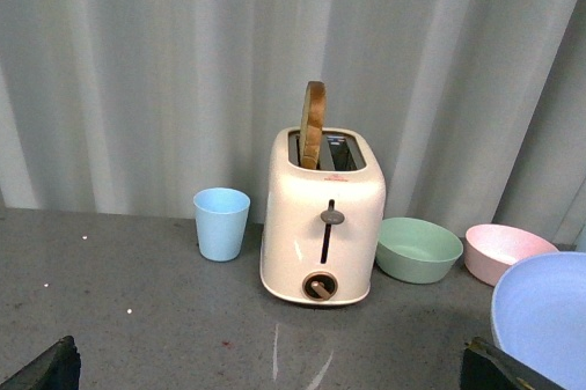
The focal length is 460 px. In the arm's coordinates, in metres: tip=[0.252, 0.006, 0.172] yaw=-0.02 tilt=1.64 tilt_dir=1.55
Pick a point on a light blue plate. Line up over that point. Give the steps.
Light blue plate: at (544, 299)
Spot straight below the gripper: below the picture
Gap right in the picture ≈ 0.258 m
Gap up in the picture ≈ 0.239 m
Picture right, in the arm's axes = (cos(yaw), sin(yaw)) = (cos(-0.02), sin(-0.02)) = (1.000, -0.020)
Picture up, in the arm's axes = (-sin(yaw), cos(yaw)) = (0.020, 1.000)
Move = gap right × picture right + gap up × picture up = 0.258 × (1.000, -0.020) + 0.239 × (0.020, 1.000) = (0.263, 0.234) m
Target = tip + move = (0.252, 0.006) + (0.263, 0.234) = (0.515, 0.240) m
Length of the move = √(0.263² + 0.234²) = 0.352 m
Lined up to begin with (within 0.02 m)? 0.352 ≥ 0.02, so no
